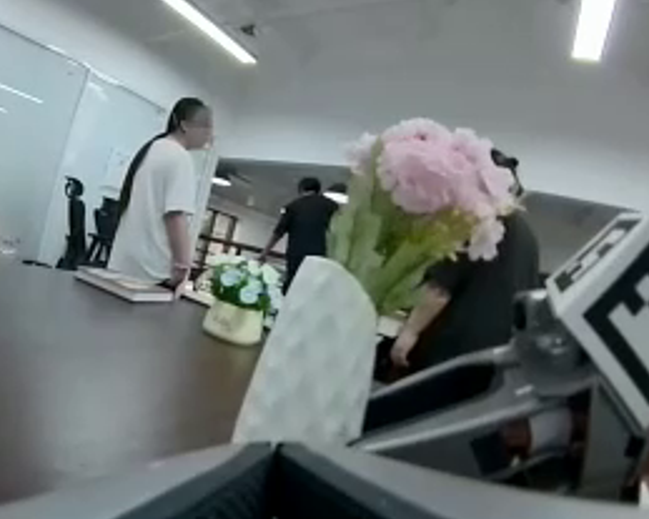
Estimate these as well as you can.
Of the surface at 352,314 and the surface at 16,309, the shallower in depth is the surface at 352,314.
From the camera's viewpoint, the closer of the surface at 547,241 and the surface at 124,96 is the surface at 124,96.
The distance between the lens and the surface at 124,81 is 3.52 m.
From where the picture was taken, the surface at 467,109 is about 3.76 m away.
